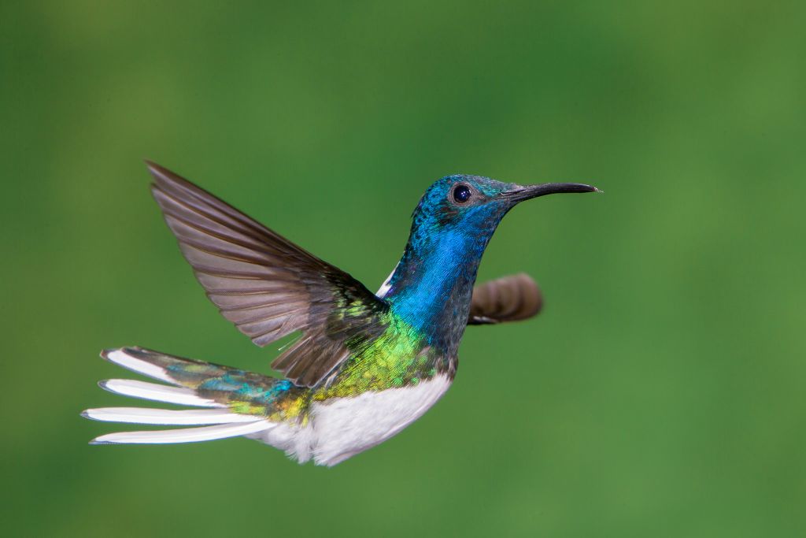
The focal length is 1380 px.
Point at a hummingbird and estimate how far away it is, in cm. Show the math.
Position in the image: (331, 318)
Edges: (86, 411), (597, 190)
Size in pixels = sqrt((597 - 86)^2 + (411 - 190)^2) = 557 px
Physical size: about 11.4 cm
Depth = focal length * physical size / size in pixels = 1380 * 11.4 / 557 = 28.2 cm
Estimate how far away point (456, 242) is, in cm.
27.6
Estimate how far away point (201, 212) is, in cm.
25.9
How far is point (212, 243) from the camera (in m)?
0.267
